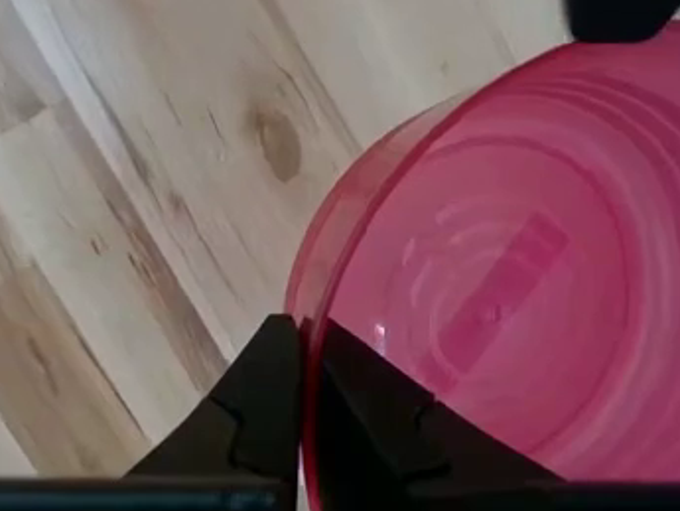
the spot at column 136, row 387 depth estimate - 0.254m
the spot at column 418, row 454 distance from viewpoint - 0.065m
z offset the spot at column 255, row 83 from the spot at column 610, row 291 - 0.114m
the spot at column 69, row 121 vs the spot at column 663, row 435 farther - the spot at column 69, row 121
the spot at column 418, row 255 depth from viewpoint - 0.137m
line length the spot at column 610, row 291 to the spot at column 418, row 454 - 0.101m
